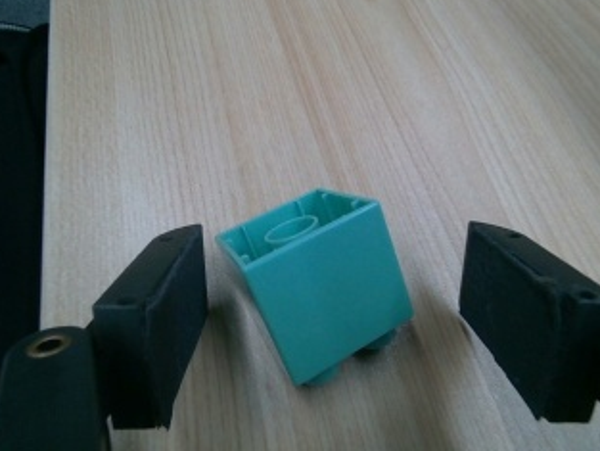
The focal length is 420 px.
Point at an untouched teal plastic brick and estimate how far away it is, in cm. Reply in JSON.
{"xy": [321, 283], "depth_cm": 8.6}
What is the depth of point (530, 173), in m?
0.13
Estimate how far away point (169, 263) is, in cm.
7.3
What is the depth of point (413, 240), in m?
0.12
